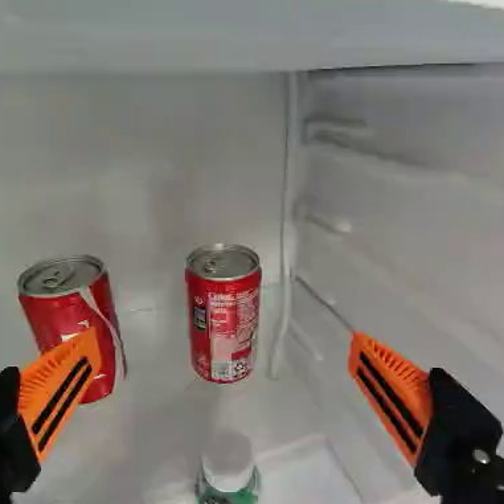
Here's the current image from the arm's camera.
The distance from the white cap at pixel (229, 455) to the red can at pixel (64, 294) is 176 mm.
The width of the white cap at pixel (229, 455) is 40 mm.
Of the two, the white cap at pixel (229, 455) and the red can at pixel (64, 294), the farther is the white cap.
